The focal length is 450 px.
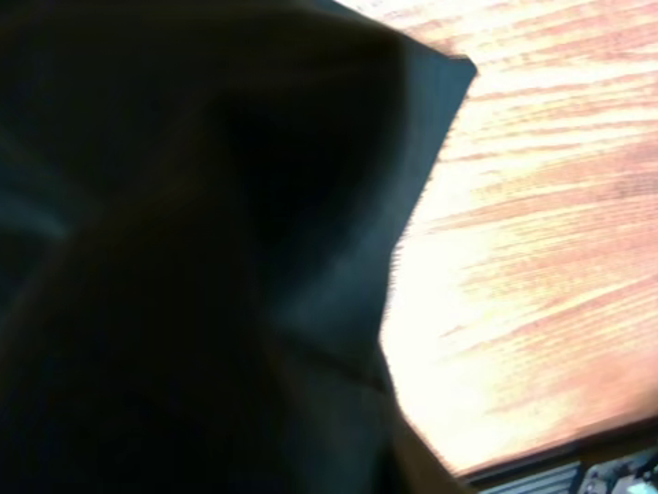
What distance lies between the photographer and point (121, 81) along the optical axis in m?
0.166

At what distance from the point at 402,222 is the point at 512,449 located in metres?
0.298

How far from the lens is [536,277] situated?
0.294 meters

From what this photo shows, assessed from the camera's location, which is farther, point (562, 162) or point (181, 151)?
point (562, 162)

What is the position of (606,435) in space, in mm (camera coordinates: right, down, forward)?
(273, 186, 441)

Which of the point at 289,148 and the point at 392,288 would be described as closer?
the point at 289,148

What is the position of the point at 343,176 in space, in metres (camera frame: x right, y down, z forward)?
(0.006, -0.032, 0.205)

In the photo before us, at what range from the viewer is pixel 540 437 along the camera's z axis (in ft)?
1.363

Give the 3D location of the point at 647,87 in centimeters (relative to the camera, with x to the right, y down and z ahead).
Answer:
(16.6, -8.3, 23.4)

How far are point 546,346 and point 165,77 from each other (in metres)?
0.317

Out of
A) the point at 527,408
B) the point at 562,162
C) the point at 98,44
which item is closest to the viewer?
the point at 98,44

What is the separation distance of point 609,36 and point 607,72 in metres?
0.018

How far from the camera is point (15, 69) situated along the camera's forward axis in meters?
0.156

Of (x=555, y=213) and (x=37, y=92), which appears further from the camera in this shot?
(x=555, y=213)

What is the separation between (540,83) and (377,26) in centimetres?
9.0

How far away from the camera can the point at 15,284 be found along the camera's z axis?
201mm

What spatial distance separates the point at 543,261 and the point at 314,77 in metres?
0.194

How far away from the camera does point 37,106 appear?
6.43 inches

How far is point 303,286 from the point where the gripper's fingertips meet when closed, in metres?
0.127

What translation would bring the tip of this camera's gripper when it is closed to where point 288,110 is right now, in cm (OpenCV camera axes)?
(-1.4, -9.1, 9.1)

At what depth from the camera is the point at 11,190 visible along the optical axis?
178mm

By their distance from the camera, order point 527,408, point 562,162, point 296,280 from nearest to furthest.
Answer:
point 296,280 → point 562,162 → point 527,408

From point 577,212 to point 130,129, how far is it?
250 millimetres

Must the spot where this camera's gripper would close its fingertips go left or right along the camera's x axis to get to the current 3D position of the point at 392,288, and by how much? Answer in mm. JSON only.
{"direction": "right", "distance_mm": 41}

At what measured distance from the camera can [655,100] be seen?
0.240 metres

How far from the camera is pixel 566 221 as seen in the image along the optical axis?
27.3 cm

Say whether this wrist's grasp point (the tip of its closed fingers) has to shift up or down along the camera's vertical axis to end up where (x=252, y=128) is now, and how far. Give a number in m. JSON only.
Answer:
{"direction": "up", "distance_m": 0.084}
